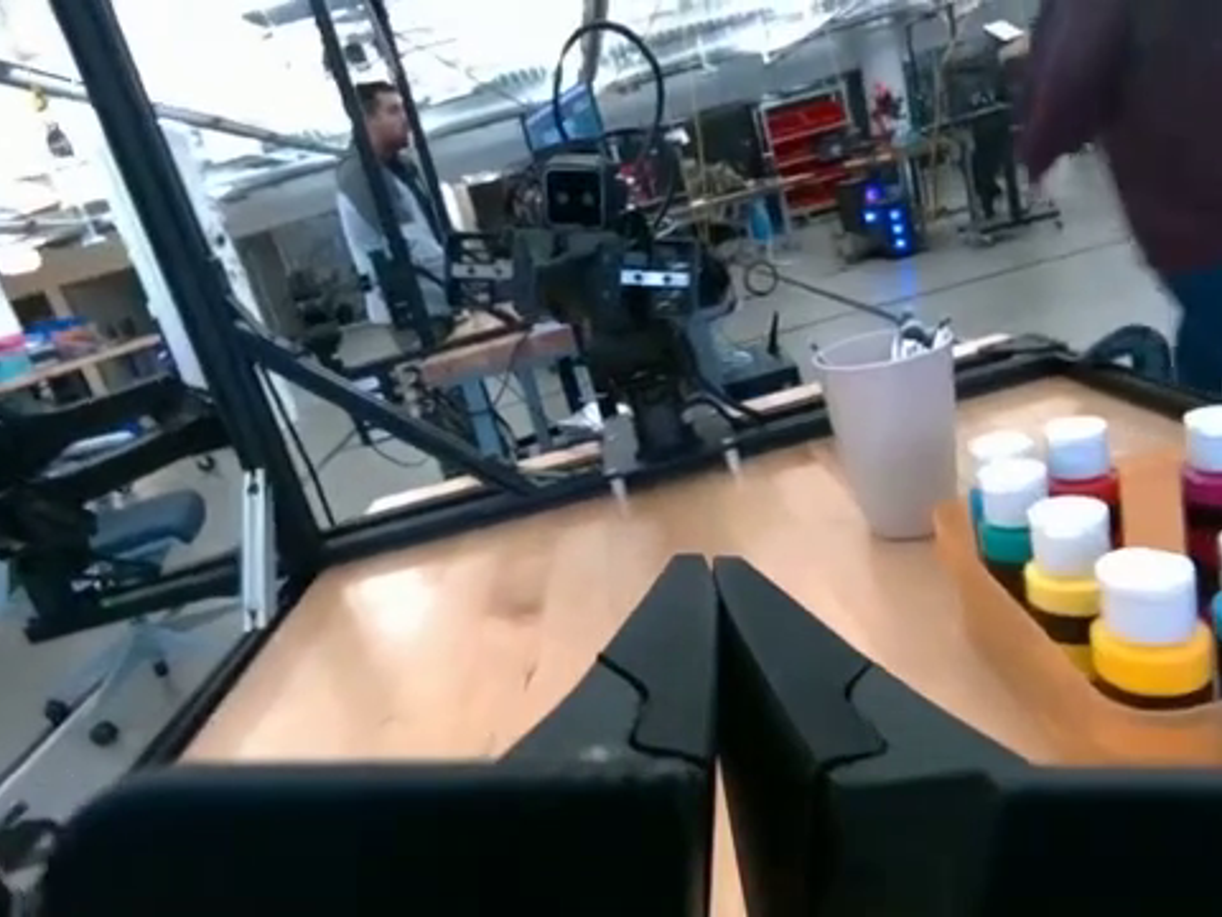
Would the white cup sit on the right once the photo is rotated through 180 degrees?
no
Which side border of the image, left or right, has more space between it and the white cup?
left
